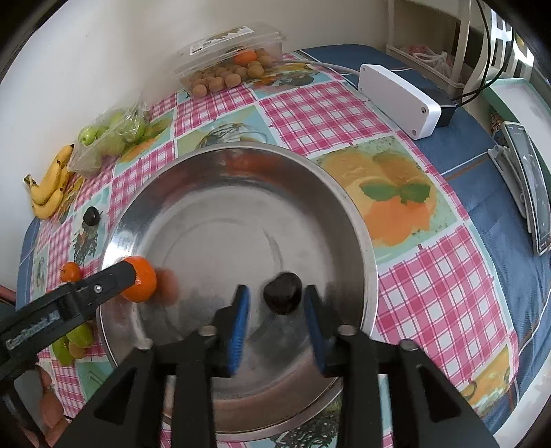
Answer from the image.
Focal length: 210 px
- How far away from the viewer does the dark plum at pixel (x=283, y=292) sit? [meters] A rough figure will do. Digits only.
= 0.13
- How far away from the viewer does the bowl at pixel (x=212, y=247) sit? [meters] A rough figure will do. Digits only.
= 0.18
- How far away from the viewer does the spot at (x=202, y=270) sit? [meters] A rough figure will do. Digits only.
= 0.17
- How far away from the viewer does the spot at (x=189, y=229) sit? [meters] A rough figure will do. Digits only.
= 0.19
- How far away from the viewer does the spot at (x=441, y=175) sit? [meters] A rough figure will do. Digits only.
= 0.16
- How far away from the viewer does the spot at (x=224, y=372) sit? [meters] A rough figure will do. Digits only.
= 0.06
